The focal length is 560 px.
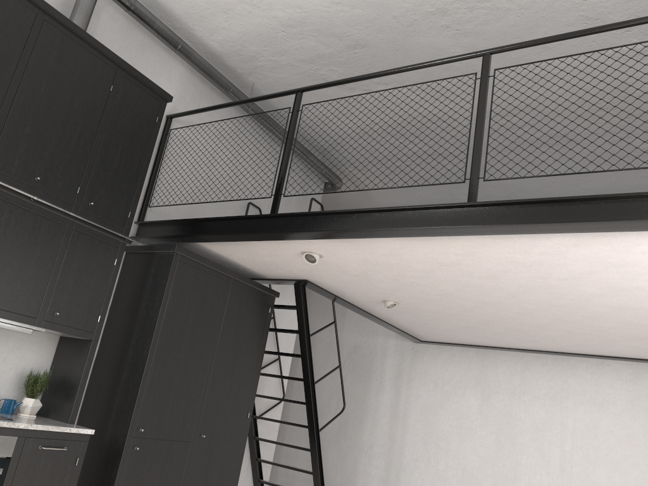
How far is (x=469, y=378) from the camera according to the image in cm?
705

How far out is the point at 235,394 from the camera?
4.97 metres

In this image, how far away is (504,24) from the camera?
4.41 meters

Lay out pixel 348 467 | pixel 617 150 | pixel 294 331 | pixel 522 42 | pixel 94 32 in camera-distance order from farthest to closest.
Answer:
1. pixel 348 467
2. pixel 617 150
3. pixel 294 331
4. pixel 94 32
5. pixel 522 42

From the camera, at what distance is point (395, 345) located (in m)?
7.72

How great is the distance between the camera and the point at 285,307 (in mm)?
5480

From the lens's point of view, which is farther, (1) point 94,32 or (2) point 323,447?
(2) point 323,447

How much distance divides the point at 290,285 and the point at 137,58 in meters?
3.04

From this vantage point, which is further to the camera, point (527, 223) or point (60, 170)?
point (60, 170)

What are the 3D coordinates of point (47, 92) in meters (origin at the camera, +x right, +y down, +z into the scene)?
(-1.85, -1.04, 3.75)

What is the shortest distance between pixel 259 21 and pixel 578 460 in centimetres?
558

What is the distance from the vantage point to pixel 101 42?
4.57 metres

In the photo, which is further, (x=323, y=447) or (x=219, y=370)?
(x=323, y=447)

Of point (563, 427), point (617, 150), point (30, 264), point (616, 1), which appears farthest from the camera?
point (563, 427)

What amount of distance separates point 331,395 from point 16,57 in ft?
19.3

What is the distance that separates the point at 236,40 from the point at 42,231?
8.40ft

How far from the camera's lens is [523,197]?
24.0ft

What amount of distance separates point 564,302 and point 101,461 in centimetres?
369

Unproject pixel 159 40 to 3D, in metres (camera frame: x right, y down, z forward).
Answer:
(-1.49, -1.88, 5.08)

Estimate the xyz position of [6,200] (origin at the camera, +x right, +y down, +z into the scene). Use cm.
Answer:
(-199, -30, 351)

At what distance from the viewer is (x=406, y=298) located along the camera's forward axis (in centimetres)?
520

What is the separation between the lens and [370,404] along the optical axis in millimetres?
7621

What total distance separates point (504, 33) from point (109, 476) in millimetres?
4497
